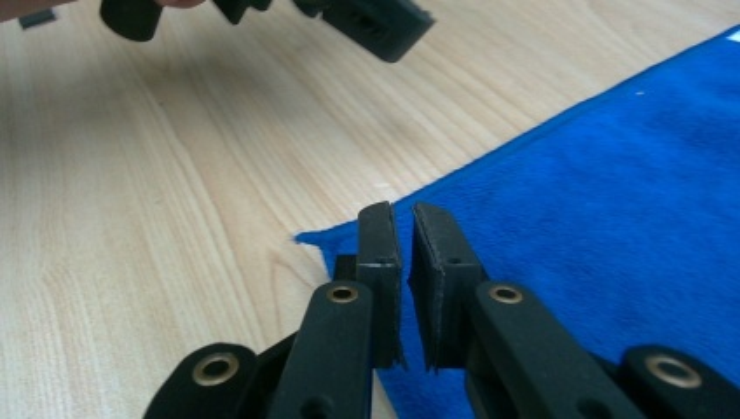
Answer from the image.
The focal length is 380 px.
| real distance the surface at (327,267) to the flat blue terry cloth located at (609,201) (inches) | 4.4 |
| the flat blue terry cloth located at (609,201) range from camera (inches) | 5.8 |
| closer to viewer the surface at (56,177) vs the surface at (327,267) | surface at (327,267) |
| the surface at (201,138) camera range (inches) | 7.2 |
| the surface at (707,302) depth value (inches) | 4.9 |
| proximity winner the surface at (210,325) vs the surface at (449,278) | surface at (449,278) |
| the surface at (711,48) depth estimate (inches) | 7.7 |
| true distance the surface at (707,302) to the surface at (210,325) (inches) | 6.6 |
